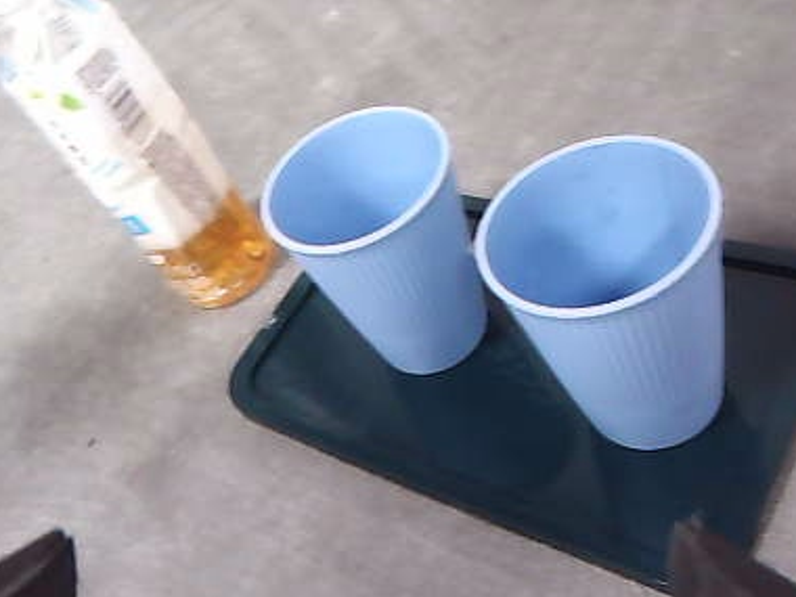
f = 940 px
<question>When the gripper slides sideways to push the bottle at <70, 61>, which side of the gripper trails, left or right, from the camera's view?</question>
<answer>Right.</answer>
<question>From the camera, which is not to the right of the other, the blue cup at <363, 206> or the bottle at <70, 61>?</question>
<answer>The bottle.</answer>
